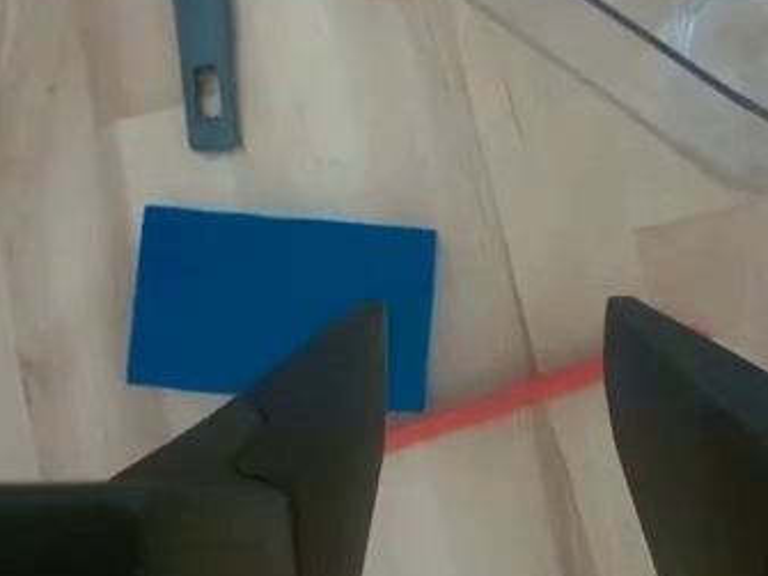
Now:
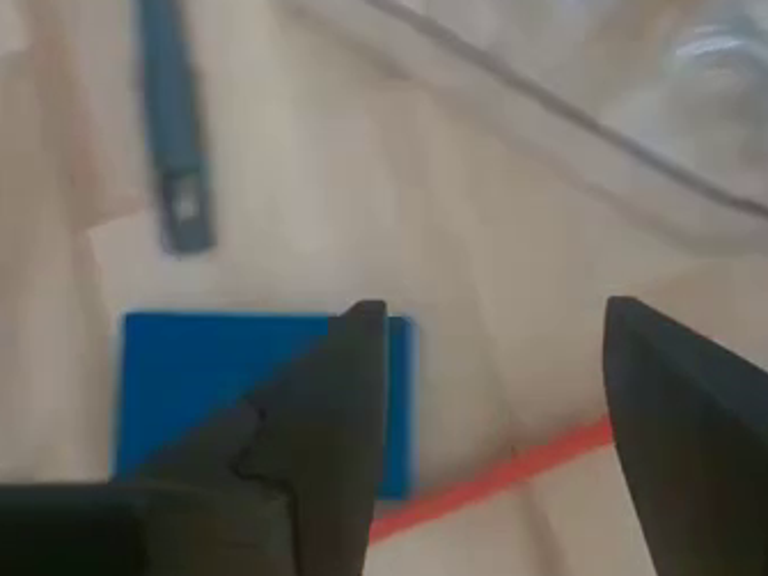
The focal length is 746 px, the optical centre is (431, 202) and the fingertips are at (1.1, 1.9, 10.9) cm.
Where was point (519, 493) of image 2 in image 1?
[534, 415]
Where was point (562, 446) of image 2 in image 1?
[580, 370]
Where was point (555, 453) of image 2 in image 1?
[573, 377]
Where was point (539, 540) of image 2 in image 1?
[549, 465]
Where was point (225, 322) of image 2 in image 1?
[247, 221]
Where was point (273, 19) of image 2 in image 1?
out of view
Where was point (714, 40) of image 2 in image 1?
out of view
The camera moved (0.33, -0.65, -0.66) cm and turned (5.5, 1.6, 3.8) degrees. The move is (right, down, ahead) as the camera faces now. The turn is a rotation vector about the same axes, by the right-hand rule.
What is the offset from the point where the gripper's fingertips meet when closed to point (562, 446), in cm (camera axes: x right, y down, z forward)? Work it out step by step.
Same point in image 1: (580, 370)
Lens distortion: small
With the camera's turn undone = (580, 370) rotated by (-5.5, -1.6, -3.8) degrees = (575, 436)
Parallax in x = 575 − 562 = 13 px
Pixels from centre = 575 − 431 = 144 px
Depth = (focal length × move right − pixels from centre × move ahead) ÷ parallax = (746 × 0.33 − 144 × (-0.66)) ÷ 13 = (246.18 − (-95.04)) ÷ 13 = 341.22 ÷ 13 = 26.2 cm
Right of the camera = (x − centre x) × depth ÷ focal length = (562 − 431) × 26.2 ÷ 746 = 4.6 cm
Down from the camera = (y − centre y) × depth ÷ focal length = (446 − 202) × 26.2 ÷ 746 = 8.6 cm
Offset = (right, down, depth) − fingertips = (4.6, 8.6, 26.2) − (1.1, 1.9, 10.9) = (3.5, 6.7, 15.3) cm
Between the fingers? no
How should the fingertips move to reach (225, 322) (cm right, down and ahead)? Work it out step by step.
Same point in image 1: (247, 221)
Lens distortion: small
With the camera's turn undone = (247, 221) rotated by (-5.5, -1.6, -3.8) degrees = (227, 307)
Parallax in y = 307 − 322 = -15 px
Pixels from centre = 307 − 202 = 105 px
Depth = (focal length × move down − pixels from centre × move ahead) ÷ parallax = (746 × (-0.65) − 105 × (-0.66)) ÷ (-15) = (-484.9 − (-69.3)) ÷ (-15) = -415.6 ÷ (-15) = 27.7 cm
Right of the camera = (x − centre x) × depth ÷ focal length = (225 − 431) × 27.7 ÷ 746 = -7.6 cm
Down from the camera = (y − centre y) × depth ÷ focal length = (322 − 202) × 27.7 ÷ 746 = 4.5 cm
Offset = (right, down, depth) − fingertips = (-7.6, 4.5, 27.7) − (1.1, 1.9, 10.9) = (-8.7, 2.6, 16.8) cm
Between the fingers? no
